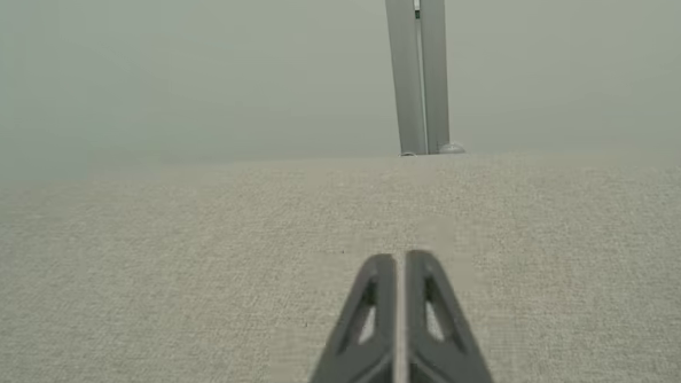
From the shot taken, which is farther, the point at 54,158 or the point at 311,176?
the point at 54,158

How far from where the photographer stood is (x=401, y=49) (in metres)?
0.761

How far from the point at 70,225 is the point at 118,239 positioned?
61 millimetres

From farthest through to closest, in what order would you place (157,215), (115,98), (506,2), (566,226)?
1. (115,98)
2. (506,2)
3. (157,215)
4. (566,226)

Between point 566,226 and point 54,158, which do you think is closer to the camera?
point 566,226

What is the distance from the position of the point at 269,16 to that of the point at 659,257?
60.4 cm

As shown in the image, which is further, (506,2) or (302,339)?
(506,2)

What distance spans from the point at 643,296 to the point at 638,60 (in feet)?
1.756

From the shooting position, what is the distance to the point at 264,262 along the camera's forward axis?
0.353 meters

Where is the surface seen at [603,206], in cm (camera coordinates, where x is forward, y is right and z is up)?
(36.0, 17.2, -1.0)

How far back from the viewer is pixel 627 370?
239mm

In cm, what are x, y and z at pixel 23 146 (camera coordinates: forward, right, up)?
(94.5, -51.1, 7.2)

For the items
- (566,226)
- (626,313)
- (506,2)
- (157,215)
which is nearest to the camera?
(626,313)

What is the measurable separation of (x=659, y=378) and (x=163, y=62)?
76.1 centimetres

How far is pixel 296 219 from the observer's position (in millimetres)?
396

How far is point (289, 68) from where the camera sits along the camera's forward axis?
800 mm

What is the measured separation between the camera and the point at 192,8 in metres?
0.787

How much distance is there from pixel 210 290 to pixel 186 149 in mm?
593

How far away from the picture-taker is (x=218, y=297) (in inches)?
12.85

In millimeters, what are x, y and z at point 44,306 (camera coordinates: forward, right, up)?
(346, -178, -70)

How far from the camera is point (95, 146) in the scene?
0.918m

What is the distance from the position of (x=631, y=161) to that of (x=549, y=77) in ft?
1.138

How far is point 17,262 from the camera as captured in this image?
1.310ft
